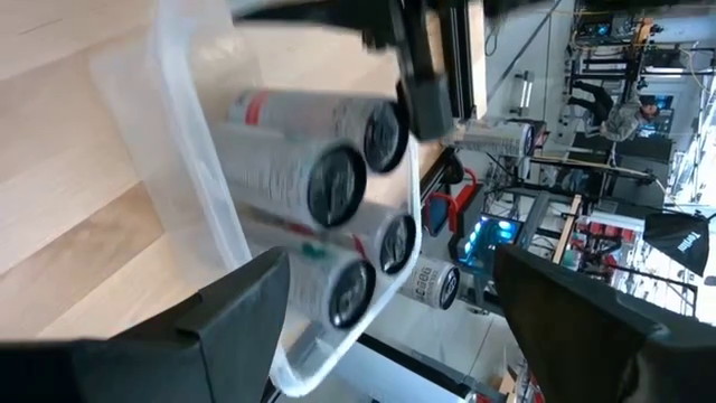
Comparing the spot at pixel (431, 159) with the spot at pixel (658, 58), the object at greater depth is the spot at pixel (658, 58).
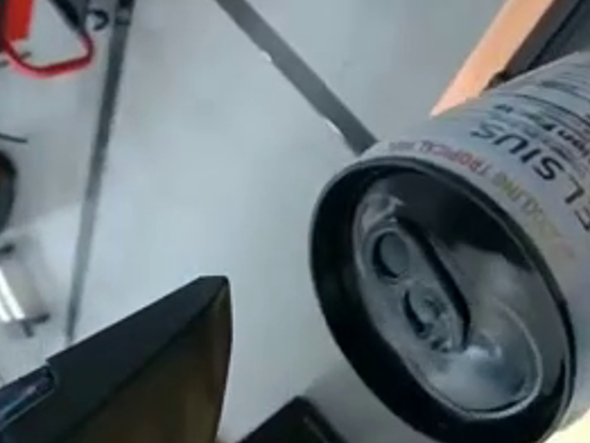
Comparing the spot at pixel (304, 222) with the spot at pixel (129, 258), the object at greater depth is the spot at pixel (129, 258).
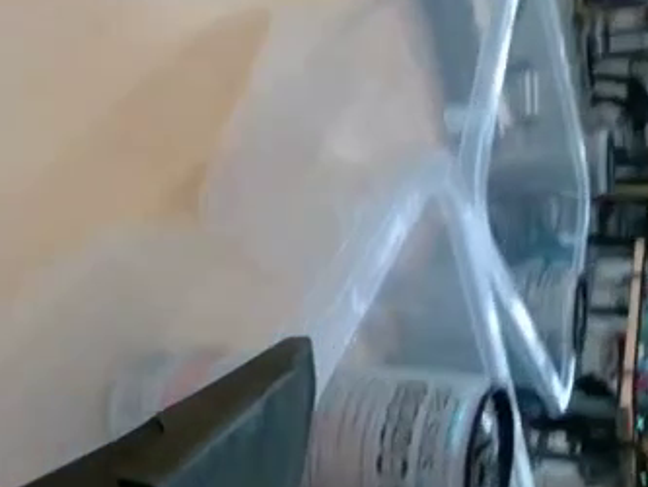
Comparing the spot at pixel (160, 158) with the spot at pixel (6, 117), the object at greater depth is the spot at pixel (160, 158).
